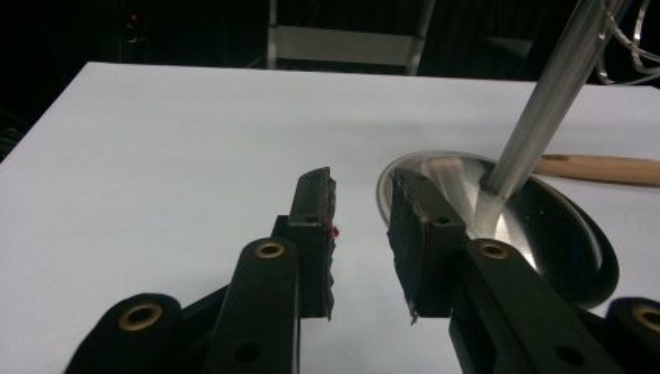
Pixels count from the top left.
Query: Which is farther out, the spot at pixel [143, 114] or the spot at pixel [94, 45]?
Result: the spot at pixel [94, 45]
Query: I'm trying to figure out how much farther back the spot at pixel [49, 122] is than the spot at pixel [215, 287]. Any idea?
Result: 8.8 cm
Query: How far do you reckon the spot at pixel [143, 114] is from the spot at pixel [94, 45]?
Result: 124.3 cm
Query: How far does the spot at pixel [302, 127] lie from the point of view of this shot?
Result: 28.5 cm
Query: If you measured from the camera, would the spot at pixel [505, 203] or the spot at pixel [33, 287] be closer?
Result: the spot at pixel [33, 287]
